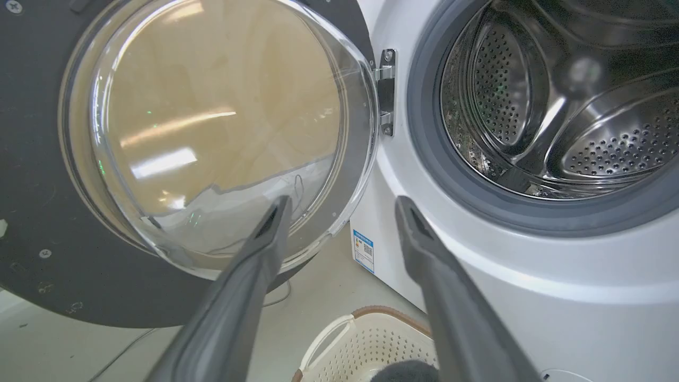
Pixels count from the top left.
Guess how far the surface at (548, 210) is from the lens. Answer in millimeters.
Close to 337 millimeters.
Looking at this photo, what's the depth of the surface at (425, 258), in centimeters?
Its depth is about 7.6 centimeters.
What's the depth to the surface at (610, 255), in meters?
0.291 meters, roughly.
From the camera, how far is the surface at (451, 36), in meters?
It's roughly 0.347 meters from the lens.
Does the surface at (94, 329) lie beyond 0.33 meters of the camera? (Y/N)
Y.
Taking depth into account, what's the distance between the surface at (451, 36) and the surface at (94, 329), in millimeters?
I'd say 959 millimeters.
